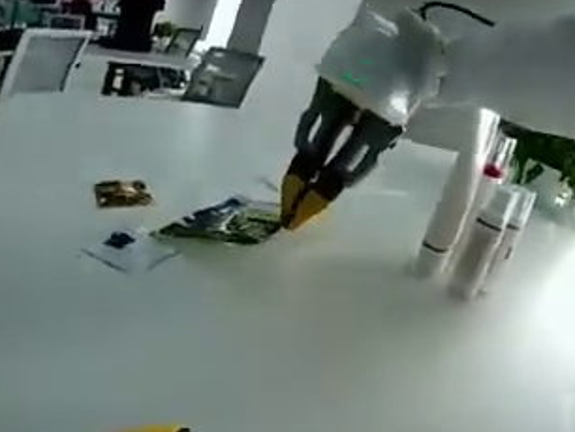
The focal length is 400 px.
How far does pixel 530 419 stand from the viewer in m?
0.21

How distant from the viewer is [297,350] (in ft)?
0.83

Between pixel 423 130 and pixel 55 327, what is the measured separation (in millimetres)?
3142

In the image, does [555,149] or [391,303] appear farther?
[555,149]

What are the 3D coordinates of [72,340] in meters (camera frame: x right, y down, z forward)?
(-0.136, 0.070, 0.209)

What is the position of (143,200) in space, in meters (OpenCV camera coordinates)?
(-0.157, -0.019, 0.412)

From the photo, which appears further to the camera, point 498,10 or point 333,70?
point 498,10

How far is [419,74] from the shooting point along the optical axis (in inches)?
9.66

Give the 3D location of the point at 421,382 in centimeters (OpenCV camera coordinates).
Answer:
(8.7, 11.3, 24.2)

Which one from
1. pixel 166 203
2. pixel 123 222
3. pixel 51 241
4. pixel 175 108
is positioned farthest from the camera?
pixel 175 108

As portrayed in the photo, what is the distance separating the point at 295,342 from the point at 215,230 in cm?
15.9

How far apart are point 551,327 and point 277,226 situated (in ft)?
1.04

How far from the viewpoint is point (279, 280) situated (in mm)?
328

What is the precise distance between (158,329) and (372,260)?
0.787ft

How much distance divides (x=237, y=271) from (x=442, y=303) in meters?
0.19

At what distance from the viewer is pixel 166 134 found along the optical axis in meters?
0.68

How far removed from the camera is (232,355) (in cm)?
23.5

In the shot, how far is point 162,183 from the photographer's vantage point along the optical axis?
46.5 cm

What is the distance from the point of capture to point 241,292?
302mm

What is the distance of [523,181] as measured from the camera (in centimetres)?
98.7

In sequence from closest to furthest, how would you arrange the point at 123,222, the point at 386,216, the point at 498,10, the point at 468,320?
the point at 468,320 → the point at 123,222 → the point at 386,216 → the point at 498,10

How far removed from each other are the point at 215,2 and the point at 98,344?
21.747 feet

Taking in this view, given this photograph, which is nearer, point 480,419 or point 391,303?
point 480,419
